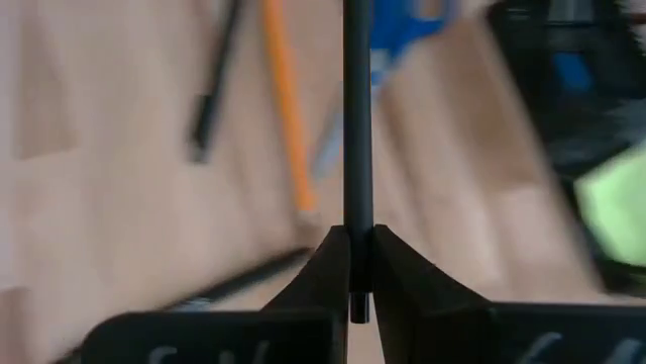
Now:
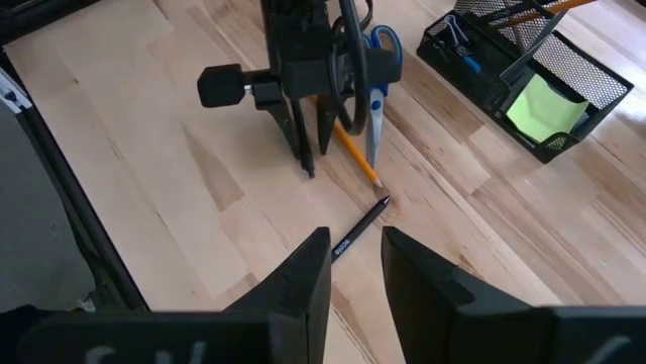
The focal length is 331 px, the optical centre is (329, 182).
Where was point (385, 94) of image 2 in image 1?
[393, 66]
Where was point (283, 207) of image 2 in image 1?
[130, 193]
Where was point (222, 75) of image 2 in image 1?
moved
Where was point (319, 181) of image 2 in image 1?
[209, 173]
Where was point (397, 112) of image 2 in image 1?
[399, 103]
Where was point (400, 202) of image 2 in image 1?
hidden
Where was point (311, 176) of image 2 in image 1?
[201, 159]
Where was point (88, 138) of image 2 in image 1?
out of view
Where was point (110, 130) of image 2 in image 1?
out of view
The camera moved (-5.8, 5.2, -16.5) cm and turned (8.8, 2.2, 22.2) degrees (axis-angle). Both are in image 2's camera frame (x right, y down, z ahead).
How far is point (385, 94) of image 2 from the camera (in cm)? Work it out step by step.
In image 1: (393, 66)
Lens distortion: small
With the camera's turn undone = (393, 66) rotated by (-8.8, -2.2, -22.2) degrees = (341, 108)
Parallax in x = 341 − 385 = -44 px
Pixels from centre = 341 − 329 = 12 px
Depth = (focal length × move right − pixels from centre × move ahead) ÷ parallax = (331 × (-5.8) − 12 × (-16.5)) ÷ (-44) = (-1919.8 − (-198)) ÷ (-44) = -1721.8 ÷ (-44) = 39.1 cm
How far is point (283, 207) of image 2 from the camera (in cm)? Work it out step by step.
In image 1: (130, 193)
Lens distortion: small
With the camera's turn undone = (130, 193) rotated by (-8.8, -2.2, -22.2) degrees = (135, 326)
Parallax in x = 135 − 283 = -148 px
Pixels from centre = 135 − 329 = -194 px
Depth = (focal length × move right − pixels from centre × move ahead) ÷ parallax = (331 × (-5.8) − (-194) × (-16.5)) ÷ (-148) = (-1919.8 − 3201) ÷ (-148) = -5120.8 ÷ (-148) = 34.6 cm
